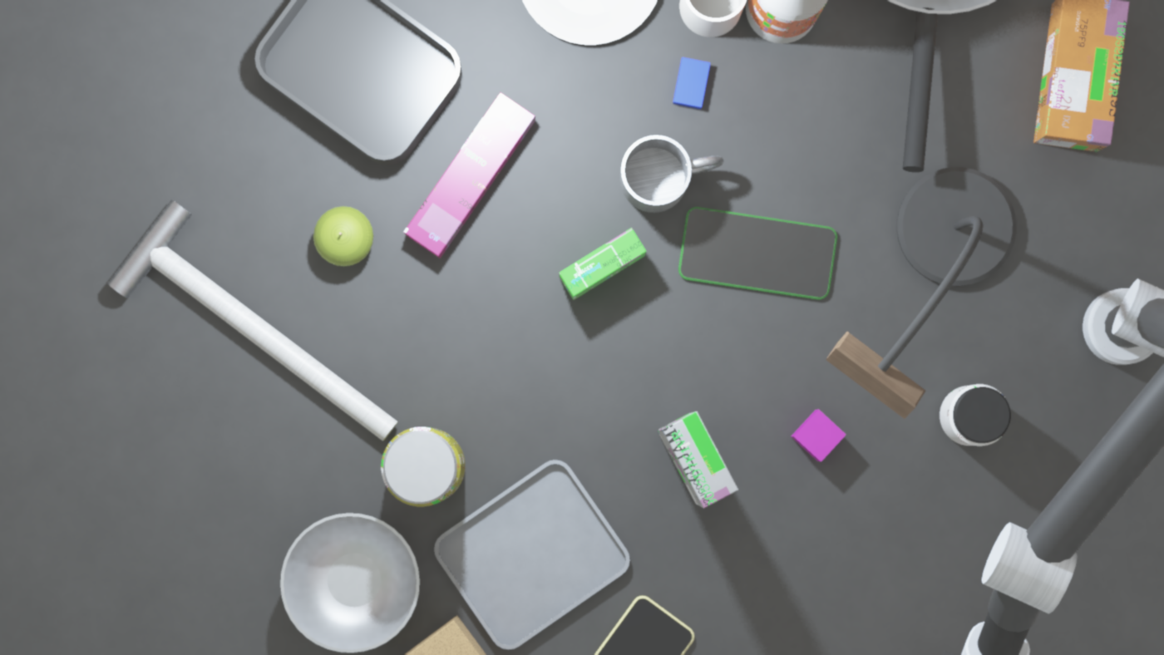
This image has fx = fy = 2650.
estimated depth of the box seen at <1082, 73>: 2.71 m
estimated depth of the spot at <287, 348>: 2.74 m
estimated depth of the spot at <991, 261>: 2.75 m
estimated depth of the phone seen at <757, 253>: 2.76 m
